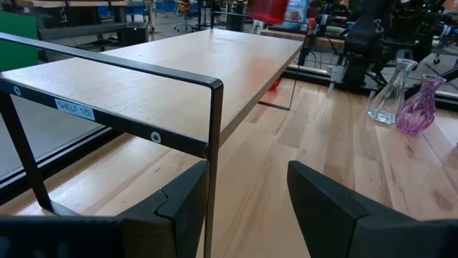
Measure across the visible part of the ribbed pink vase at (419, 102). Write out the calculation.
Physical span ≈ 5.2 cm
Opposite edges: (411, 97), (434, 113)
Span in the image = sqrt((434 - 411)^2 + (113 - 97)^2) = 28 px
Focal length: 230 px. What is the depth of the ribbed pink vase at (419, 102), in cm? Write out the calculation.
Distance = focal length * physical span / span in the image = 230 * 5.2 / 28 = 42.7 cm
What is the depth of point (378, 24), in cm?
56.3
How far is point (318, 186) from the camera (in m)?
0.079
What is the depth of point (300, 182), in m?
0.092
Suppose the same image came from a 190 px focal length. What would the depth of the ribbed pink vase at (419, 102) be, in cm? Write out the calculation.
Distance = focal length * physical span / span in the image = 190 * 5.2 / 28 = 35.3 cm
